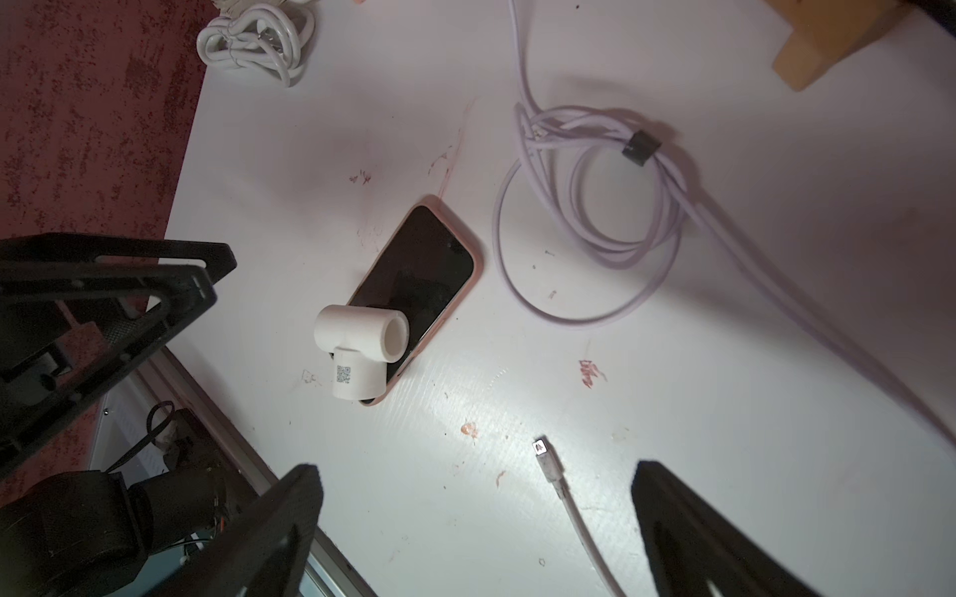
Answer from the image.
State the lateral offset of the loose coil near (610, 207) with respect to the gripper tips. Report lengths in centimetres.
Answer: right 8.2 centimetres
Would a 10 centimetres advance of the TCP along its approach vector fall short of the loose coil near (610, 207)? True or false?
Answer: true
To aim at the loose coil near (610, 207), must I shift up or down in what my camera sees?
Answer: up
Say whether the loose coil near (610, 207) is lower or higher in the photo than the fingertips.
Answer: higher
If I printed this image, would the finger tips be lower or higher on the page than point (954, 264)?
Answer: lower
